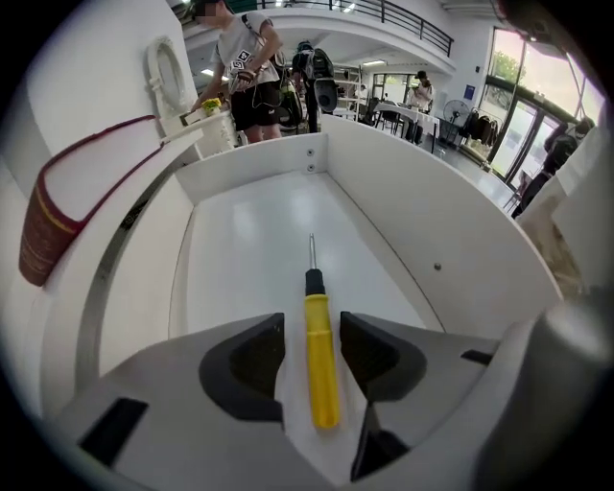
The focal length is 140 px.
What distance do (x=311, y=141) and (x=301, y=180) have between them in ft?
0.26

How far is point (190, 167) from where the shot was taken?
7.48 inches

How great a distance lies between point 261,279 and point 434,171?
0.18 metres

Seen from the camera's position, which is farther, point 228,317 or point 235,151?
point 235,151

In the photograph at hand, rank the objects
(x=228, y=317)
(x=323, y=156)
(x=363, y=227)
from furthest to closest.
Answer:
(x=323, y=156)
(x=363, y=227)
(x=228, y=317)

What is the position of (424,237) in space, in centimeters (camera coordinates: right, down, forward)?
(10.9, -0.7, 11.7)

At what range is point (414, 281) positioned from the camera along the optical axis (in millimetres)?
134

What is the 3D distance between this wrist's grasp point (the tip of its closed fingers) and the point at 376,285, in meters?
0.06

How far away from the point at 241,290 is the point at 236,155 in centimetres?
22.0

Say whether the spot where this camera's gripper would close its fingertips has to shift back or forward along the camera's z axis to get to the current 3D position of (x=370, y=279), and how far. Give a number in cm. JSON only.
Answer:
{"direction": "forward", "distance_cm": 2.6}

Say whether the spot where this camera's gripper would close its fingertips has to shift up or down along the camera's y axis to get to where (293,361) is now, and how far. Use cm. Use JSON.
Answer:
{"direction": "down", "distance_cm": 3.9}

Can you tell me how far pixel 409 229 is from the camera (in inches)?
5.26

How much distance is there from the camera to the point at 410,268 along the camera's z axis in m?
0.14

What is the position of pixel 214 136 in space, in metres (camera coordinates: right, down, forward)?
(-0.578, -0.656, 0.662)

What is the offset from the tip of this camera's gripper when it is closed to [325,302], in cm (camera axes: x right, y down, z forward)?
(0.4, -1.0, -0.6)

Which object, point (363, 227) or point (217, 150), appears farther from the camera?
point (217, 150)

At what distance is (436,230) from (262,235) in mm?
183

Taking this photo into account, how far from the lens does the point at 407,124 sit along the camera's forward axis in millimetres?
1700

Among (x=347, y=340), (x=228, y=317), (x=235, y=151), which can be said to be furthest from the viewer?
(x=235, y=151)

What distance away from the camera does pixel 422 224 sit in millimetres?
116

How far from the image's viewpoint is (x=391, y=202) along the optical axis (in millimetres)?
146

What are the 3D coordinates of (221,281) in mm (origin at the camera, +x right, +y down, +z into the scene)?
(-94, 39, 137)

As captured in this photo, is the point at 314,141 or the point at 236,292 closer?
the point at 236,292

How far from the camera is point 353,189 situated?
0.21 metres

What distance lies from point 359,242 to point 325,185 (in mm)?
125

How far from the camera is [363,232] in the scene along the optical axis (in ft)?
0.57

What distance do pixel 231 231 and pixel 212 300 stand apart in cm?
9.1
